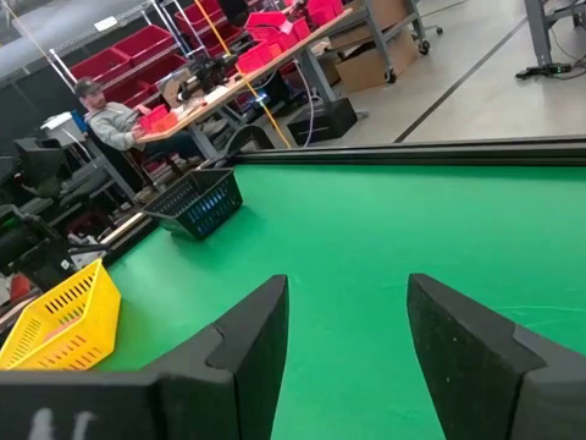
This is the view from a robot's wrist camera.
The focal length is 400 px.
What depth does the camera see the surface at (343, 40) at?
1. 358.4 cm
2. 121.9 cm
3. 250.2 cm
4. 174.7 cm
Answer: 1
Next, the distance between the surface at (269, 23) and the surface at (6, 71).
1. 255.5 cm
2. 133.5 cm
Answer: 1
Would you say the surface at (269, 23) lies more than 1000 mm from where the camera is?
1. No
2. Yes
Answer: 2
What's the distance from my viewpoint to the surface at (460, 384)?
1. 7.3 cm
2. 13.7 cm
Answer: 1
